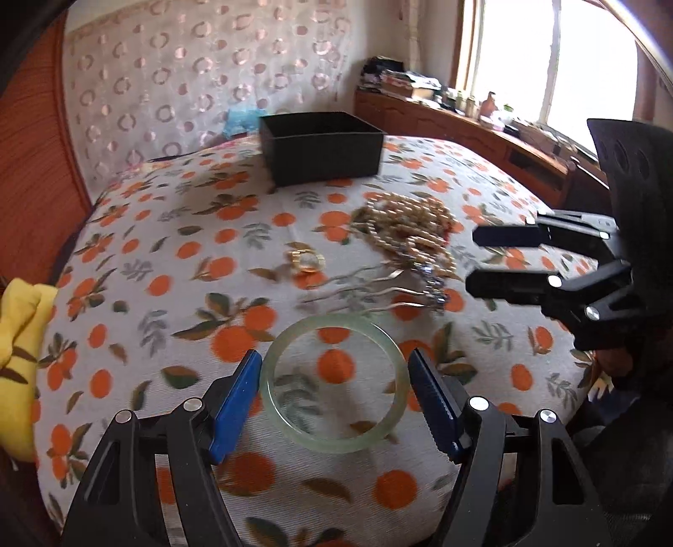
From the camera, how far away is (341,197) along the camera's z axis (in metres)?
0.250

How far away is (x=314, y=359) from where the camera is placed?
0.138m

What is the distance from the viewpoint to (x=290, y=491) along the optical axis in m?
0.090

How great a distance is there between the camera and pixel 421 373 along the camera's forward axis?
9.8cm

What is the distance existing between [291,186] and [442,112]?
1.538m

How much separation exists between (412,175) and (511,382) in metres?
0.270

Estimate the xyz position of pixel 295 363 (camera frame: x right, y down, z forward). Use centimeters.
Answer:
(-2.2, 4.1, 13.5)

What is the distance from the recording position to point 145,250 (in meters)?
0.186

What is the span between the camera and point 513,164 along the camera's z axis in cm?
99.5

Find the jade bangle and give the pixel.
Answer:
(334, 381)

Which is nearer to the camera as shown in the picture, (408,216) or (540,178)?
(408,216)

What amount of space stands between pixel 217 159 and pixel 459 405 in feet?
1.289

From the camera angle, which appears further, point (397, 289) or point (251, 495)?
point (397, 289)

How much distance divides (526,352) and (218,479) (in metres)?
0.205

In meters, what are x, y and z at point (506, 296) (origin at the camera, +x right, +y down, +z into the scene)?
(0.088, 0.005, 0.113)

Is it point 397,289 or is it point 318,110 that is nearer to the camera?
point 397,289

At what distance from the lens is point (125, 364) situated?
11.8 cm

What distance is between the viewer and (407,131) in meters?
1.556
